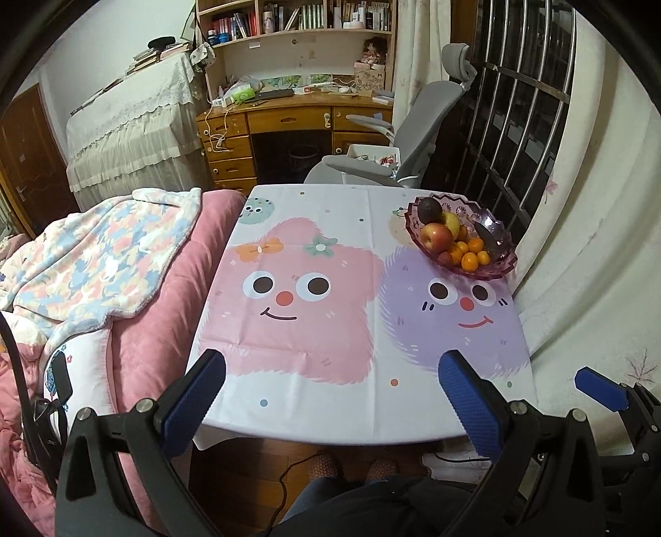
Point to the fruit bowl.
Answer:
(462,243)

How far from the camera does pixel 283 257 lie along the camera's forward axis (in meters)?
0.548

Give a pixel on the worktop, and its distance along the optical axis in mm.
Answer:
[330,393], 377 mm

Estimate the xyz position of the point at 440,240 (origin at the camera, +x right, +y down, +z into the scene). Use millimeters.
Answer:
(225, -80, 480)

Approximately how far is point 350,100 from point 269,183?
835 millimetres

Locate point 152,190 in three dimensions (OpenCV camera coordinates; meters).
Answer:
(-0.836, -0.426, 0.938)

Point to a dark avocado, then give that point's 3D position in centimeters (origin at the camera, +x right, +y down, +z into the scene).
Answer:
[428,210], at (20.6, -14.6, 49.1)

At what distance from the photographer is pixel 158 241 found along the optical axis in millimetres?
769

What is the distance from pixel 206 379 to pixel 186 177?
5.712ft

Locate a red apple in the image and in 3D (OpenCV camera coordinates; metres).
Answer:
[436, 237], at (0.216, -0.086, 0.481)

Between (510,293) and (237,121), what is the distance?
1.533 m

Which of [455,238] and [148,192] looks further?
[148,192]

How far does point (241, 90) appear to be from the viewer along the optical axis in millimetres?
1182

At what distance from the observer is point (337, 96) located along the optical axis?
1.206 m

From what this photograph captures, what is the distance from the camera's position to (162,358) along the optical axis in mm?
547

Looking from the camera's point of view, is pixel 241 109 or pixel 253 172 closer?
pixel 241 109

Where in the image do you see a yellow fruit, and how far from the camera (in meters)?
(451,224), 0.507 meters

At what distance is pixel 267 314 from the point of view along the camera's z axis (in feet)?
1.522

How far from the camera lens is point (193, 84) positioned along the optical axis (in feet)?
3.565

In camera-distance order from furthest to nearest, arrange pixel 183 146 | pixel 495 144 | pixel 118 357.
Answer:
pixel 183 146 → pixel 495 144 → pixel 118 357

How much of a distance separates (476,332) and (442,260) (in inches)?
6.36

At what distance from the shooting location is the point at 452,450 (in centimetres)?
61.8
